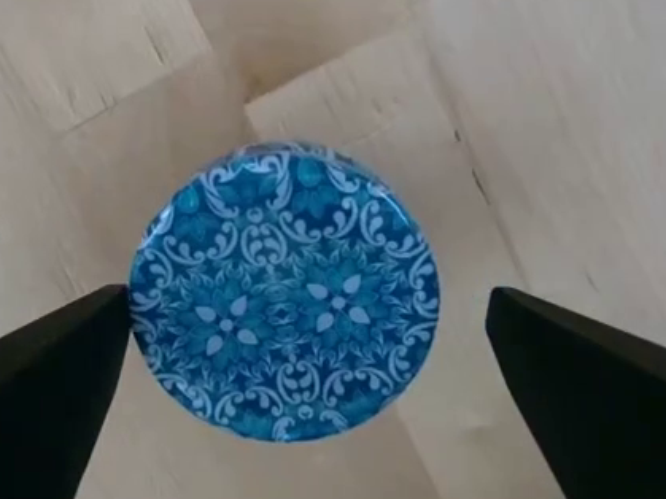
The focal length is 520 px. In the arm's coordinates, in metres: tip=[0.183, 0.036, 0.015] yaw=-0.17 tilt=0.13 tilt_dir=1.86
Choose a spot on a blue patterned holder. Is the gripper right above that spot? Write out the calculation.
Blue patterned holder: at (285, 282)
Going straight down, the gripper lands at: (315, 309)
Offset right in the image: about -0.007 m
Offset up in the image: about 0.009 m
Image right, in the arm's axes = (cos(yaw), sin(yaw)) = (cos(-0.17), sin(-0.17)) = (0.986, -0.169)
Image up, in the arm's axes = (-sin(yaw), cos(yaw)) = (0.169, 0.986)
Move = offset right * image right + offset up * image up = -0.007 * (0.986, -0.169) + 0.009 * (0.169, 0.986) = (-0.005, 0.010) m
Target = tip + move = (0.183, 0.036) + (-0.005, 0.010) = (0.178, 0.046) m
Length of the move = sqrt((-0.005)^2 + 0.010^2) = 0.011 m
Lined up (within 0.02 m)? 0.011 < 0.02, so yes
